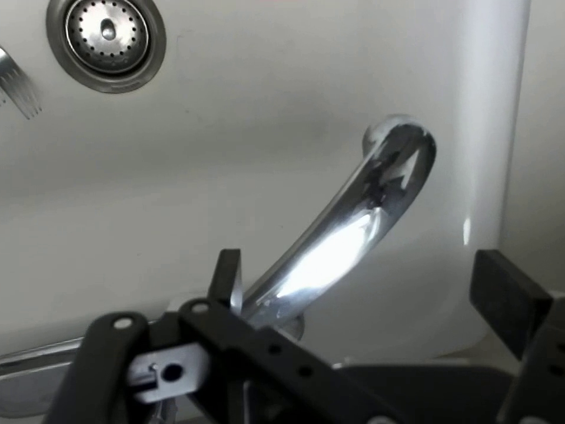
[INFO] less depth (the spot at (199, 63) vs the spot at (485, 134)): spot at (485, 134)
[INFO] depth at the spot at (514, 311) (meters): 0.134
[INFO] depth reading for the drain seen at (107, 30) (meters): 0.438
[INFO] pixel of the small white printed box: not in frame
